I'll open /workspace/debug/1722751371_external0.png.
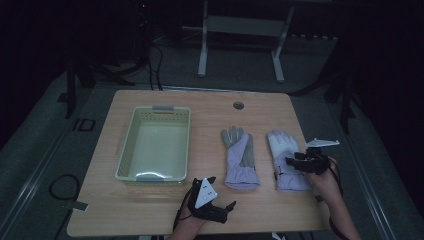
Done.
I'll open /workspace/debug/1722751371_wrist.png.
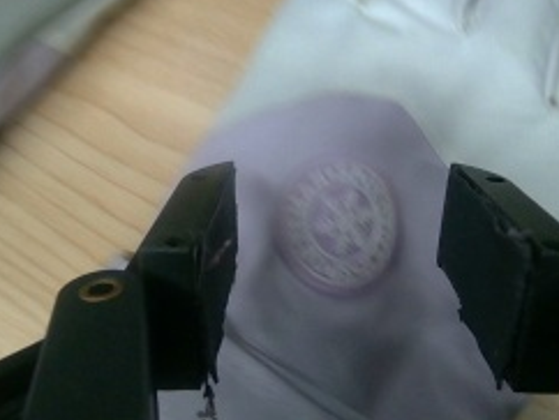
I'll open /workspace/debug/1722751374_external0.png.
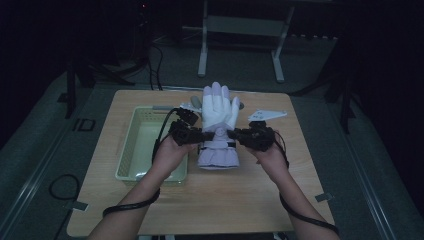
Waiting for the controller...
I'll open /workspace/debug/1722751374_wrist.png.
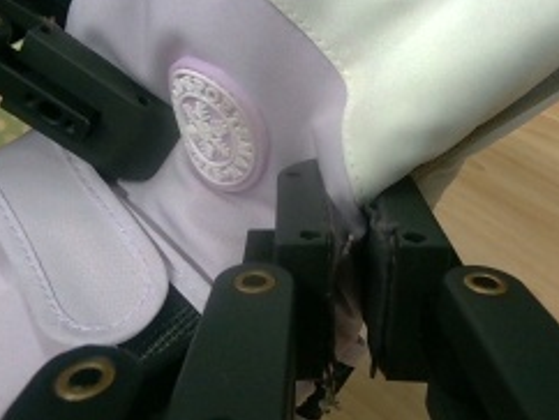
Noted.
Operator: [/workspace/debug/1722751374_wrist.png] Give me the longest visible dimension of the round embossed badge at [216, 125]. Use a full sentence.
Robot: A ruler laid along the round embossed badge at [216, 125] would read about 30 millimetres.
